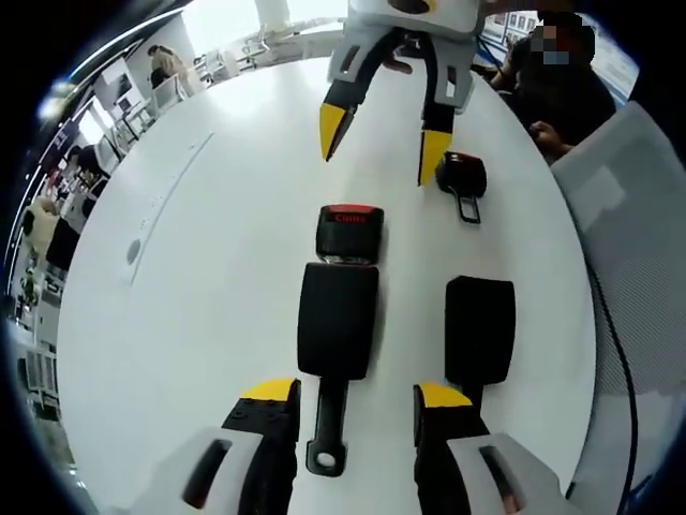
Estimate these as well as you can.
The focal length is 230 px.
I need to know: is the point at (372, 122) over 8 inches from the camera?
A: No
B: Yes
B
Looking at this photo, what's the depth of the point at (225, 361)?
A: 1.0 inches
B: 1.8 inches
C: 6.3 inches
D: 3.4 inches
C
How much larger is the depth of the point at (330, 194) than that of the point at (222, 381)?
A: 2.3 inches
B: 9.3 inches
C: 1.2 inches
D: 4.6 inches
A
